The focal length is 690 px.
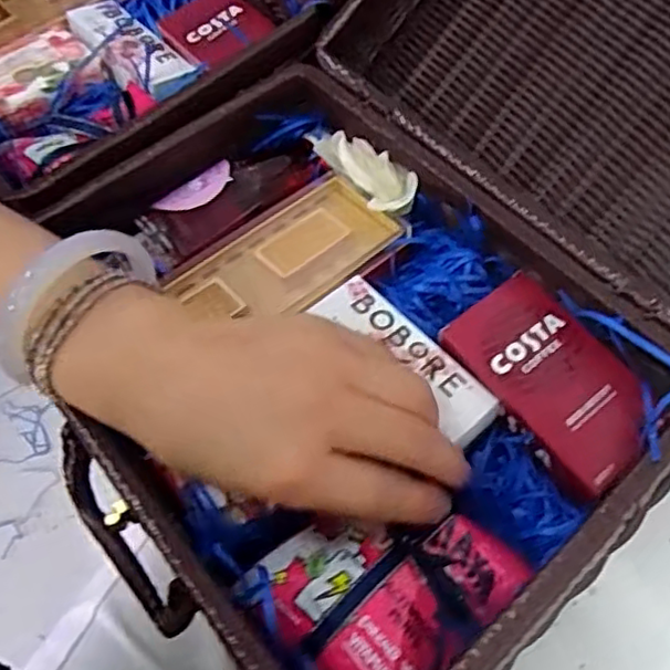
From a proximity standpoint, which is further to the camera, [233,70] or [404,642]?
[233,70]

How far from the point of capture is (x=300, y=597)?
0.958ft

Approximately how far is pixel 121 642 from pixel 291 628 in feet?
0.985

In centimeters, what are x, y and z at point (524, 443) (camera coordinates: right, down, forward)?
(9.0, 5.1, 31.6)

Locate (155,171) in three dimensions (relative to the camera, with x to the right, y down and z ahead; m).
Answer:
(-0.096, -0.091, 0.401)

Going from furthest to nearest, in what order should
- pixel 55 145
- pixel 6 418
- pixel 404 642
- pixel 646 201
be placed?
pixel 6 418, pixel 55 145, pixel 646 201, pixel 404 642

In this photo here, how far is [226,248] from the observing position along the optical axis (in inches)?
15.29

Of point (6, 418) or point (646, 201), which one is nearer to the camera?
point (646, 201)

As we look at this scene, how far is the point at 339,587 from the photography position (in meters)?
0.292

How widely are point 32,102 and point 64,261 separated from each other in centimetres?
24.5

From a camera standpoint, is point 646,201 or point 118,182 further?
point 118,182

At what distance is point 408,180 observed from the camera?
37.2 cm

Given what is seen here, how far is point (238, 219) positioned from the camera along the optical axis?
40.0 cm

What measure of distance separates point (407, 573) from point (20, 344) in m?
0.177

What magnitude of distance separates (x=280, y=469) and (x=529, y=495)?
0.122 meters

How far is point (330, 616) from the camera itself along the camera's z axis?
0.287m

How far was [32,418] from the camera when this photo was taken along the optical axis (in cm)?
128.3

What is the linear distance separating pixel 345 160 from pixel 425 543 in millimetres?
200

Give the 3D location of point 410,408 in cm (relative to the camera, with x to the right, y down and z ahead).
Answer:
(3.1, 2.8, 27.0)

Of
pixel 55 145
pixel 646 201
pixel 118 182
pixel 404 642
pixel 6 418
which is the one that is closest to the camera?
pixel 404 642

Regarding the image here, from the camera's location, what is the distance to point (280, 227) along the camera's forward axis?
15.53 inches

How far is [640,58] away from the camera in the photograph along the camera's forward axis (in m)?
0.353

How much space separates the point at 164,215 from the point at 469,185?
16.8 centimetres
